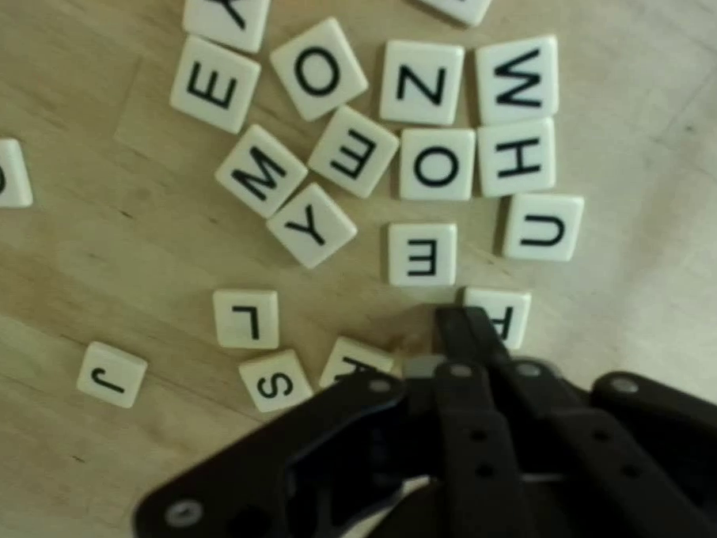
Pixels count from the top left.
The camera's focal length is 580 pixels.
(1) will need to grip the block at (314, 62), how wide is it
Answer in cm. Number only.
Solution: 1.9
